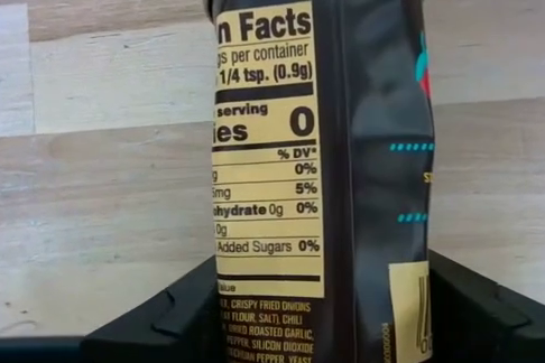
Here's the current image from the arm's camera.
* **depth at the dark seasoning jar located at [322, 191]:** 70 mm.
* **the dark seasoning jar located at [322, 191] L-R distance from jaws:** Left by 5 mm.
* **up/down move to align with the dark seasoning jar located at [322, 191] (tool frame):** Up by 33 mm.
